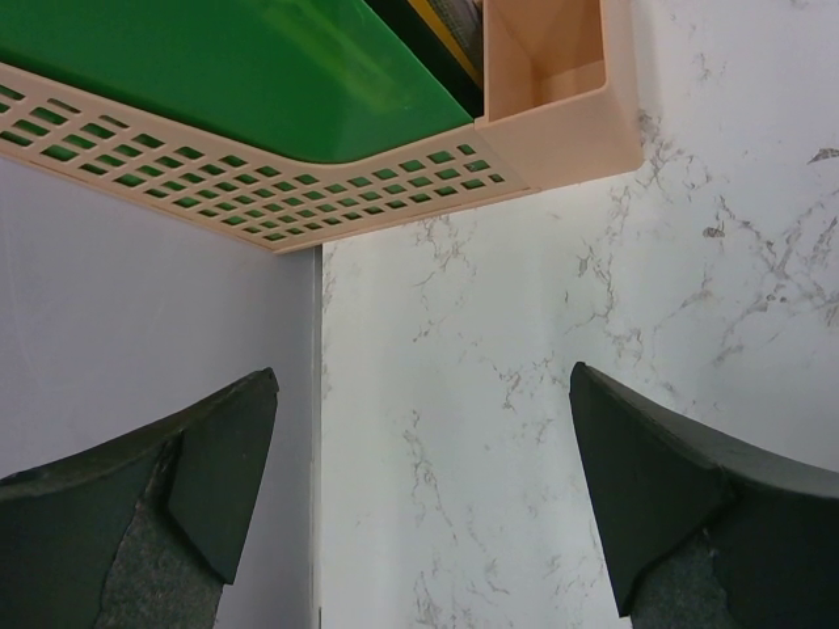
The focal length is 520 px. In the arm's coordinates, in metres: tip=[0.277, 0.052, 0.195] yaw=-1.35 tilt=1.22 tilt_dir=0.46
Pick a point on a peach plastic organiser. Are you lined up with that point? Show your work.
Peach plastic organiser: at (557, 125)
Going straight down, the gripper lands at: (595, 418)
Error right in the image ~ 0.016 m, after correcting for the viewing angle (in raw pixels, the point is left of the landing spot)
Error up in the image ~ 0.144 m
Image right, in the arm's axes = (cos(yaw), sin(yaw)) = (cos(-1.35), sin(-1.35)) = (0.219, -0.976)
Image up, in the arm's axes = (-sin(yaw), cos(yaw)) = (0.976, 0.219)
Move = error right * image right + error up * image up = 0.016 * (0.219, -0.976) + 0.144 * (0.976, 0.219) = (0.144, 0.016) m
Target = tip + move = (0.277, 0.052) + (0.144, 0.016) = (0.421, 0.068) m
Distance to move = sqrt(0.144**2 + 0.016**2) = 0.145 m
Lined up (within 0.02 m)? 0.145 >= 0.02, so no
